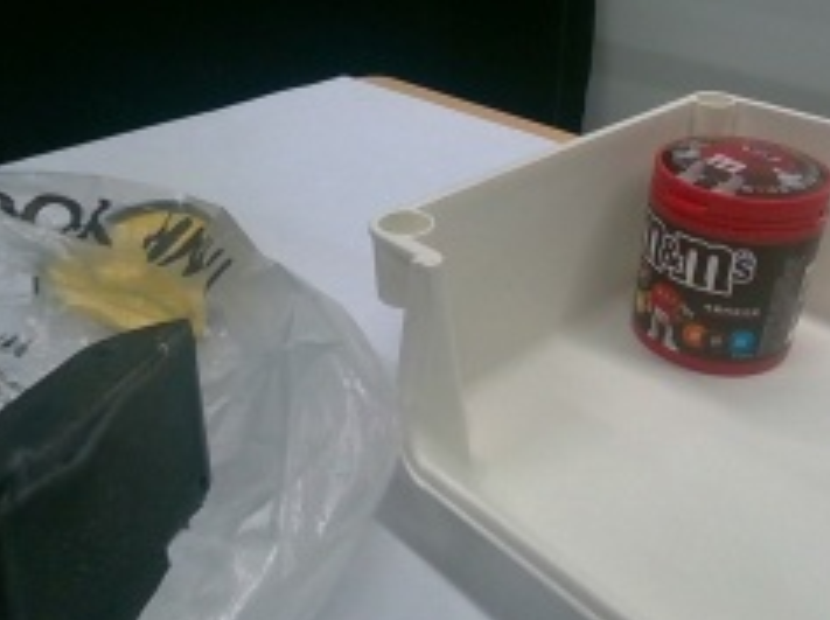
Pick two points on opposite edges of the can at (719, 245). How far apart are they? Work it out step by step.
Real size ≈ 5.9 cm
Edges: (645, 224), (807, 271)
Size in the image = √((807 - 645)² + (271 - 224)²) = 169 px
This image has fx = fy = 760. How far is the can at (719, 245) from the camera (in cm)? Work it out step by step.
Distance from the camera = focal length · real size / size in the image = 760 · 5.9 / 169 = 26.5 cm
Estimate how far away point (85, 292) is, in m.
0.330
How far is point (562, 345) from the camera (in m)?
0.307
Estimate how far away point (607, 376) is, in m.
0.290
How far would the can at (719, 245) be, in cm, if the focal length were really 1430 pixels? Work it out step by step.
Distance from the camera = focal length · real size / size in the image = 1430 · 5.9 / 169 = 49.9 cm
